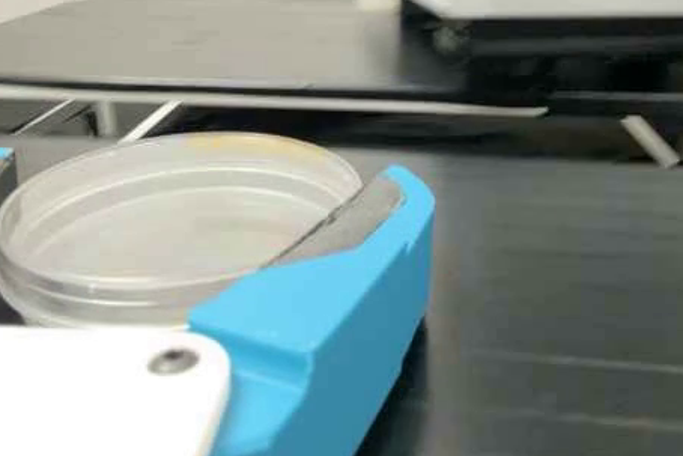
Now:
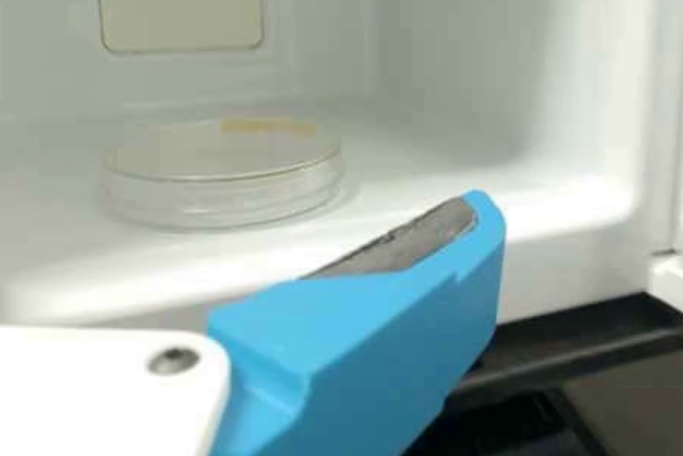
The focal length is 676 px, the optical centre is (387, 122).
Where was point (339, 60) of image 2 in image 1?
out of view
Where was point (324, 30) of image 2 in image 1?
out of view
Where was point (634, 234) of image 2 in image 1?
out of view
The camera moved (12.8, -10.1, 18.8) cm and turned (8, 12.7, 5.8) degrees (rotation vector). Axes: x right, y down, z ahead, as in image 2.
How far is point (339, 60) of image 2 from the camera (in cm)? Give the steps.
Same point in image 1: out of view, so can't triangulate
Estimated depth ≈ 49.9 cm
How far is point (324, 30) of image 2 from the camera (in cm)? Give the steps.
Same point in image 1: out of view, so can't triangulate
Estimated depth ≈ 49.2 cm
